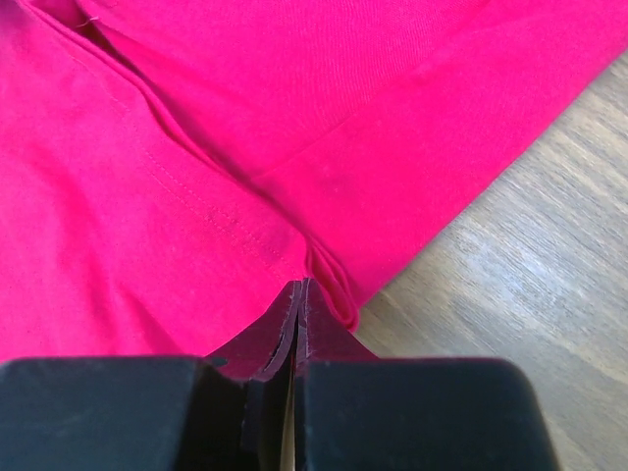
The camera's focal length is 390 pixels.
| lens-to-point at [28, 300] distance | 20.1 cm. |
| the point at [185, 204] depth | 17.3 cm. |
| the point at [283, 235] camera depth | 16.6 cm. |
| depth reading for the point at [485, 302] | 16.1 cm. |
